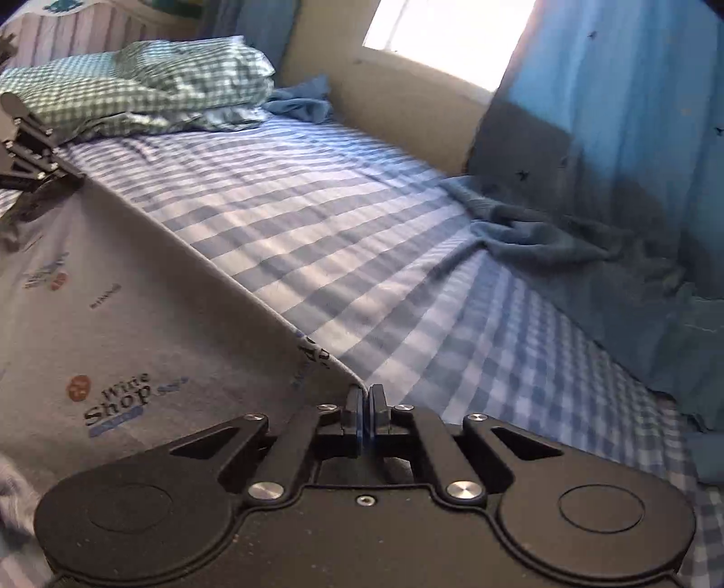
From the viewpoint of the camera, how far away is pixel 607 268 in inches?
22.74

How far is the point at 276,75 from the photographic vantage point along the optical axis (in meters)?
1.017

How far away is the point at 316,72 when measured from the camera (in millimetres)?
948

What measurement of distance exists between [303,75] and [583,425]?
4.139 ft

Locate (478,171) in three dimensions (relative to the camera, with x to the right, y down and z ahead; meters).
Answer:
(0.304, -0.379, 0.822)

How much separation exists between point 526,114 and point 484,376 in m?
0.780

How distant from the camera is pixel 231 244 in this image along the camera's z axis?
328 millimetres

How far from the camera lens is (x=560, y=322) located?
452 millimetres

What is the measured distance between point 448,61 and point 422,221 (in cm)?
68.7

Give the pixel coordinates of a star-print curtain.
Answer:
(634, 113)

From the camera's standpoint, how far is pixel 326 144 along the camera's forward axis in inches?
28.59

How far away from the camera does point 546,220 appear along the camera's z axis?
619mm

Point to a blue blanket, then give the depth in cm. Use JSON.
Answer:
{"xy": [588, 253], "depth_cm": 56.8}

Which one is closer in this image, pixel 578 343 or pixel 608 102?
pixel 578 343

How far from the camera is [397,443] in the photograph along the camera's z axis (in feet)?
0.307

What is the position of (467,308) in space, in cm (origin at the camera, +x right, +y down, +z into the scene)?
(11.9, -0.5, 38.3)

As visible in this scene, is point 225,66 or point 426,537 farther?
point 225,66

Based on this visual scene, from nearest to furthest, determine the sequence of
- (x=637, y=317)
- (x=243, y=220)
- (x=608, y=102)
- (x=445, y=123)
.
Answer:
(x=243, y=220) < (x=637, y=317) < (x=608, y=102) < (x=445, y=123)

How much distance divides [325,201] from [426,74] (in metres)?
0.669
